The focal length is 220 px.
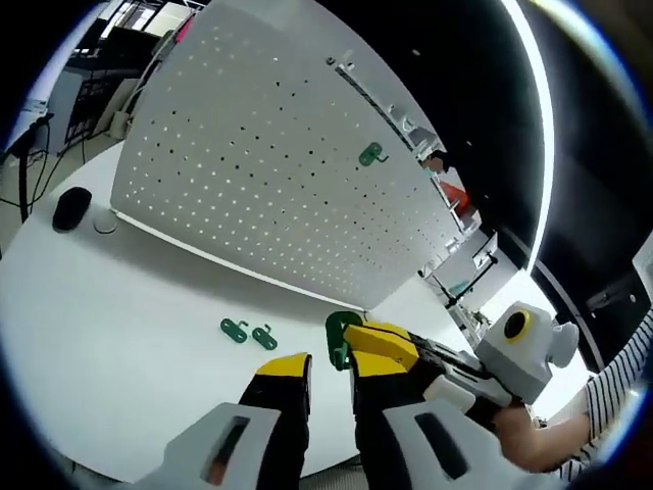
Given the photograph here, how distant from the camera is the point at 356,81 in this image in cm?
171.3

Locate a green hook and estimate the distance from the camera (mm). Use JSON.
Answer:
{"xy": [335, 338], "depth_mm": 132}

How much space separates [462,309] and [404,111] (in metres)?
3.17

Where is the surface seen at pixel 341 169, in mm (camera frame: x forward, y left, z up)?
(325, -20, 130)

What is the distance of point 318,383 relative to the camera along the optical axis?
32.4 cm

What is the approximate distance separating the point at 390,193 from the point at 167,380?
450mm

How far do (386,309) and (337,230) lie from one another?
1.583 ft

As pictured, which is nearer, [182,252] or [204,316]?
[204,316]

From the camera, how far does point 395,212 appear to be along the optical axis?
41.5cm

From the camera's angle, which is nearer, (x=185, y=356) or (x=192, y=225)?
(x=185, y=356)

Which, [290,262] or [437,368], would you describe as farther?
[290,262]

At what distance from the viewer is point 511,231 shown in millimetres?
3339

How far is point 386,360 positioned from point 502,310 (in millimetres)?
5551

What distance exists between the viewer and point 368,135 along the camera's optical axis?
0.30 m

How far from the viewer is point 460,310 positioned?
2.79 metres

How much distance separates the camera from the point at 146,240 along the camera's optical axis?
0.27 m

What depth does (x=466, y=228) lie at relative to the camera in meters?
3.93

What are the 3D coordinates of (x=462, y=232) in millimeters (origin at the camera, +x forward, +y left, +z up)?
(3980, -2874, 425)
